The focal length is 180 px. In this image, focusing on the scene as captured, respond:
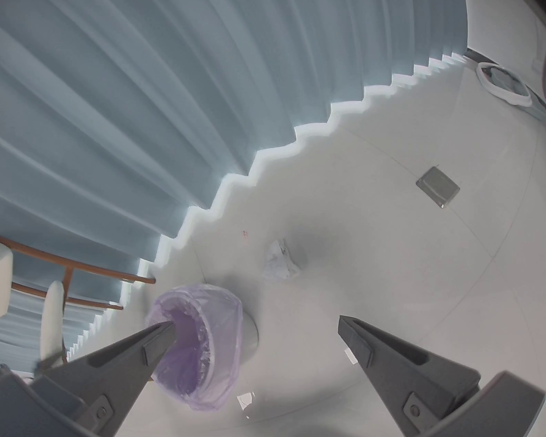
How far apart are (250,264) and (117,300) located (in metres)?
0.865

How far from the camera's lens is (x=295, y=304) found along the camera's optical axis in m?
0.459

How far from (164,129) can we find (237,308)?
55.8 cm

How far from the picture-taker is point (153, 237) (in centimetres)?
71.7

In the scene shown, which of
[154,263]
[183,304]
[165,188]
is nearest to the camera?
[183,304]

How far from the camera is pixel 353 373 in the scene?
322 millimetres

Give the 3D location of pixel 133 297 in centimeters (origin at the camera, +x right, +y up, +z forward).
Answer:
(-73.0, -40.0, 71.6)

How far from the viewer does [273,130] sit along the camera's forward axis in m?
0.640

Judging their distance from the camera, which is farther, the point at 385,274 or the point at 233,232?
the point at 233,232

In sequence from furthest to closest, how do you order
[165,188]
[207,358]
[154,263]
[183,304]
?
[154,263], [165,188], [183,304], [207,358]

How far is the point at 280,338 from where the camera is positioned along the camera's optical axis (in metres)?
0.428

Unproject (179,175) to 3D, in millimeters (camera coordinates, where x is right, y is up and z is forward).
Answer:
(-309, 150, 546)

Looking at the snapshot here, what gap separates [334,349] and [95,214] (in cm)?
89.4

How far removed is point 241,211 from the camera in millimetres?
681

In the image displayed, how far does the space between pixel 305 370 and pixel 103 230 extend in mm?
831

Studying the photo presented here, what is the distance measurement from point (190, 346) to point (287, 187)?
568 millimetres

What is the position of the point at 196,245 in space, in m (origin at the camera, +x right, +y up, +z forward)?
(-0.321, -0.107, 0.698)

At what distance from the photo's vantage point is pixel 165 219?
2.120 feet

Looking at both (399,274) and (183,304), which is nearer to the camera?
(183,304)

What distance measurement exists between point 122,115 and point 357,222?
0.725 meters

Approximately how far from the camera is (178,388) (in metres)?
0.220

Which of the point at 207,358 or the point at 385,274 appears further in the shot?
the point at 385,274

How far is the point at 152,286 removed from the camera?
0.695m
